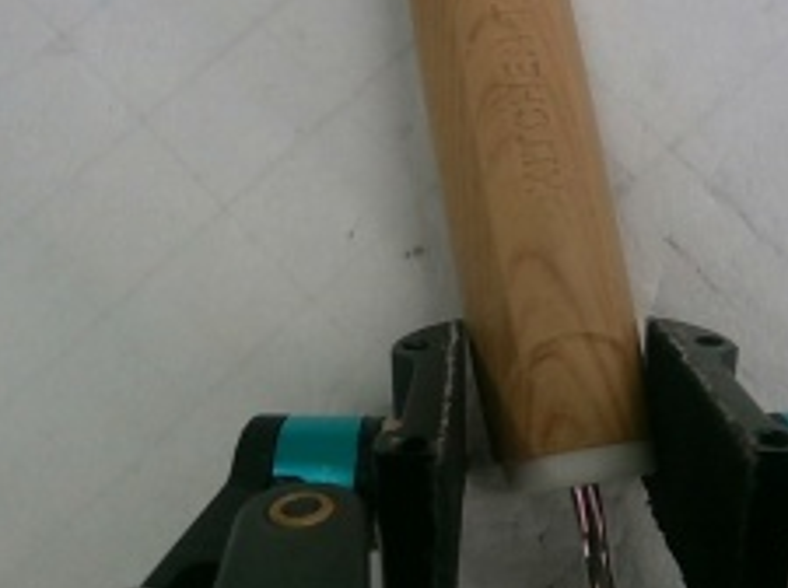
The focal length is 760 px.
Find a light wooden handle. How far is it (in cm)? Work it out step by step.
Location: (530, 211)
Edge pixels: (451, 219), (609, 189)
Size in the image = √((609 - 451)² + (219 - 189)²) = 161 px
Actual size ≈ 2.2 cm
Depth = focal length · actual size / size in the image = 760 · 2.2 / 161 = 10.4 cm
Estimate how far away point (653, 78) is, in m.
0.119
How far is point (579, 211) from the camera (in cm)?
9.8
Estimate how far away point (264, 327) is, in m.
0.112
